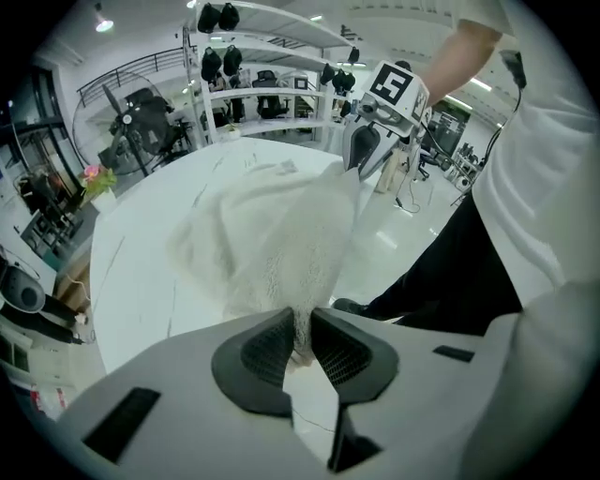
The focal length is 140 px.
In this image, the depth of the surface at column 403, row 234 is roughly 128.4 cm.
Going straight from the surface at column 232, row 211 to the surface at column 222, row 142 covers 55.5 cm.
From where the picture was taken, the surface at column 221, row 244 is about 18.2 cm away.
